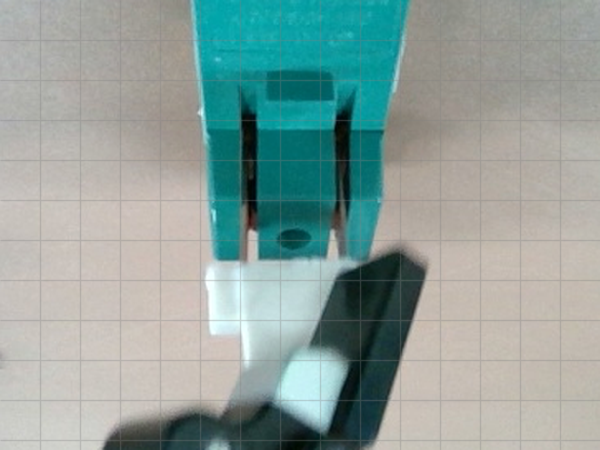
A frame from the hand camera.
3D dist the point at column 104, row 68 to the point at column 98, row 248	9.0 centimeters
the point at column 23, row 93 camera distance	18.0 centimeters
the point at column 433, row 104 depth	19.1 centimeters
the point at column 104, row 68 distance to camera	17.5 centimeters
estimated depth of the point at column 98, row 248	24.4 centimeters
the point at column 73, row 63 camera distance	17.3 centimeters
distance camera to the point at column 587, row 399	39.0 centimeters
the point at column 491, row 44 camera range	17.3 centimeters
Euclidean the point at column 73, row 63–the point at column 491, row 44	11.5 centimeters
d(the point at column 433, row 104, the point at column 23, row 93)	12.0 centimeters
